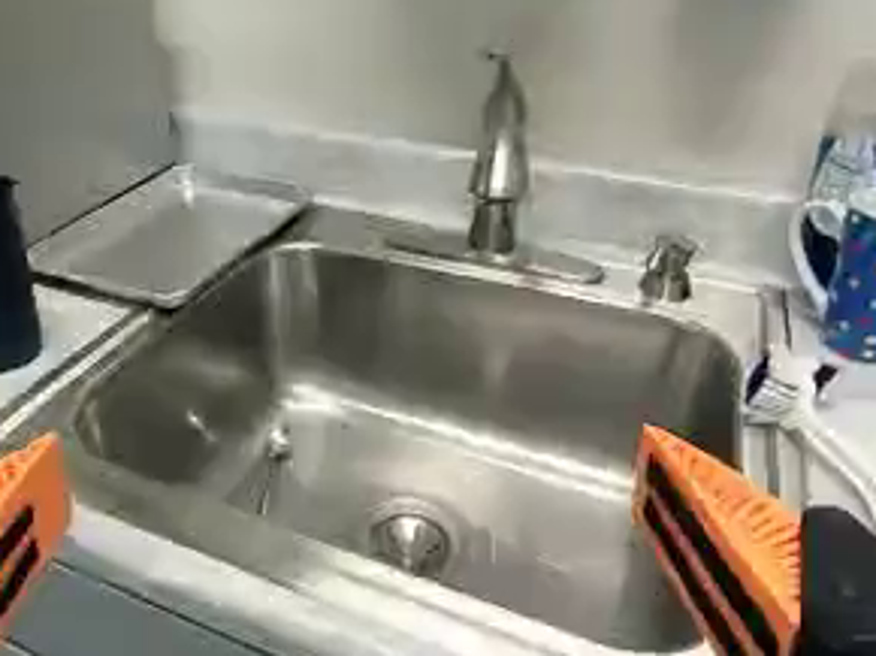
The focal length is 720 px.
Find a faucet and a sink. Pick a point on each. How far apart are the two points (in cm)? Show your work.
Faucet: pixel (499, 161), depth: about 75.5 cm
Sink: pixel (394, 409), depth: about 87.9 cm
Difference in the image plane: about 29.9 cm
Depth difference = 87.9 - 75.5 = 12.4 cm
Total distance = sqrt(difference in the image plane^2 + depth difference^2) = sqrt(29.9^2 + 12.4^2) = 32.4 cm
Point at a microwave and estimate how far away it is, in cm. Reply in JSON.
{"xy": [19, 92], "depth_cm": 76.1}
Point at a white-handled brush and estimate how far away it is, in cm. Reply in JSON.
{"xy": [856, 461], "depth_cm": 51.9}
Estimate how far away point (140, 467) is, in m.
0.706
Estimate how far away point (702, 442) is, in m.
0.647
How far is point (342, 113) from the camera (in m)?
0.939
